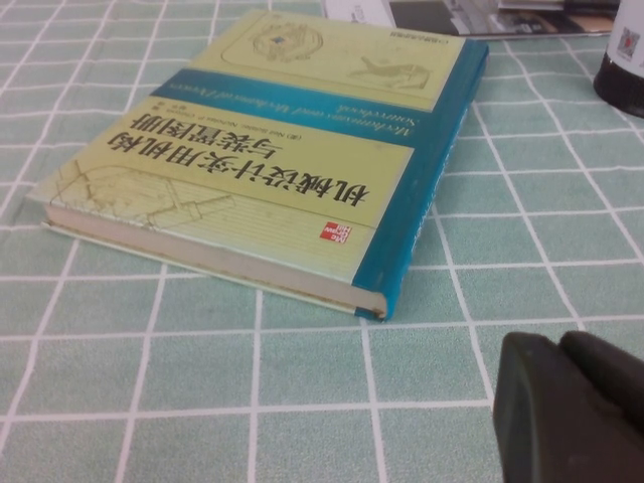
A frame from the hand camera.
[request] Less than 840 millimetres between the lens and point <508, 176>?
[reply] yes
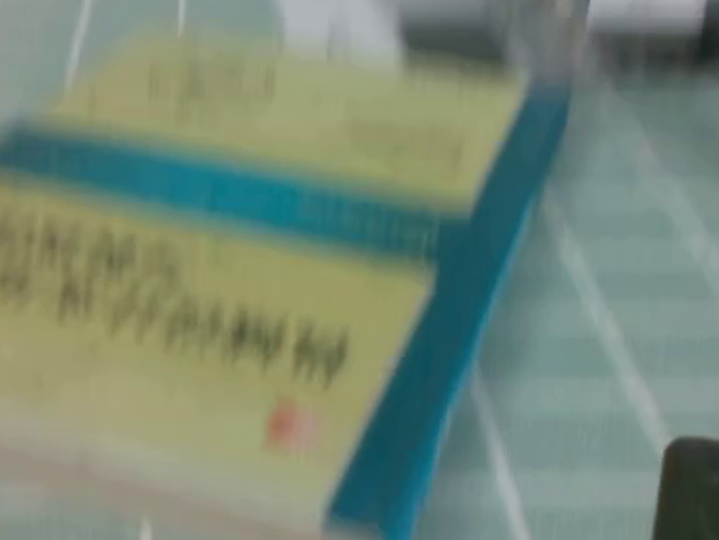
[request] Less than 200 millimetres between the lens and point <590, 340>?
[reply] no
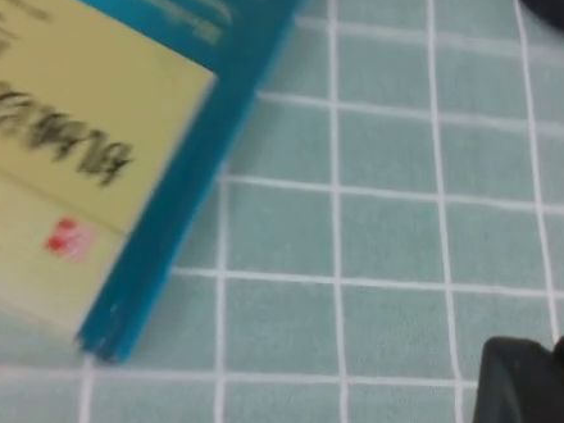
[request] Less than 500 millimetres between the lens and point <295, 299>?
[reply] yes
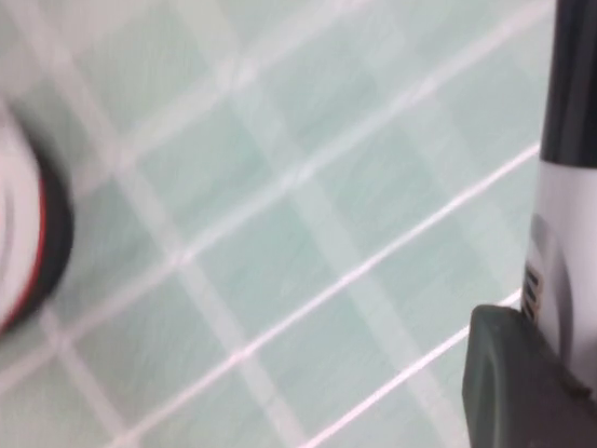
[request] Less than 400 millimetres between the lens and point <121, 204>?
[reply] yes
